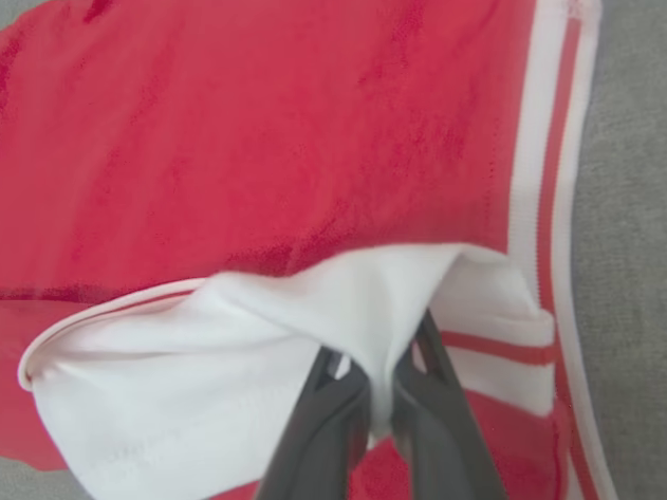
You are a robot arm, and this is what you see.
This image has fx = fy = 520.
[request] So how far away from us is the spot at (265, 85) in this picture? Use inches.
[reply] Approx. 6.8 inches
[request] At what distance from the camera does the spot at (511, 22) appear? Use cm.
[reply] Approx. 13.4 centimeters
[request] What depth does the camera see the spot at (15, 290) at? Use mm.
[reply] Approx. 254 millimeters
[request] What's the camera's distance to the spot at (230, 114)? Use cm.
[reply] Approx. 18.1 centimeters
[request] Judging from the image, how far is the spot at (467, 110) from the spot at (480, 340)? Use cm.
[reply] Approx. 6.4 centimeters
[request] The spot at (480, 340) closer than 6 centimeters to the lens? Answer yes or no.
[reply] No
